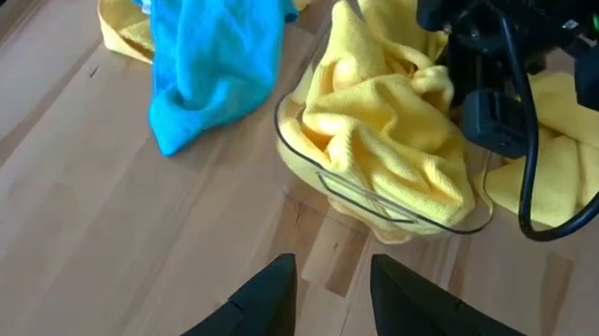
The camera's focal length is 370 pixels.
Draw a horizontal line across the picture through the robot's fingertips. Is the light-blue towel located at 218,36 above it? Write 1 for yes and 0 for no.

1

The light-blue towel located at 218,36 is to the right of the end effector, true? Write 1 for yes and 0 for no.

0

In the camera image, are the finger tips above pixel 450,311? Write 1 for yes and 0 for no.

1

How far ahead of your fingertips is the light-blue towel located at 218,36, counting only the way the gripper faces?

About 0.277 m

